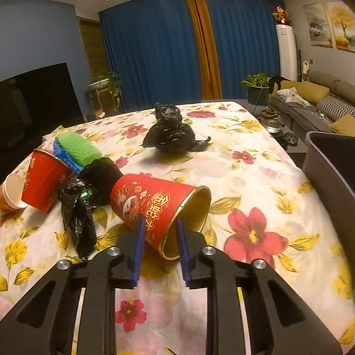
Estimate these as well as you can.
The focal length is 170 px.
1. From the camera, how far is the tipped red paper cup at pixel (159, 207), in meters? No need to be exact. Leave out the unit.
0.12
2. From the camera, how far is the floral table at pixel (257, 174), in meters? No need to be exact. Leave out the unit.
0.22
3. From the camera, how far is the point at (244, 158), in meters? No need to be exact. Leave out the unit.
0.25
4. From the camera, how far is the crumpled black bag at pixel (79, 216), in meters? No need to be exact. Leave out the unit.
0.15
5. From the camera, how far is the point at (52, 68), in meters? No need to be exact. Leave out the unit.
1.05
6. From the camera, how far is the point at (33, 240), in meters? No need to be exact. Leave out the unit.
0.16
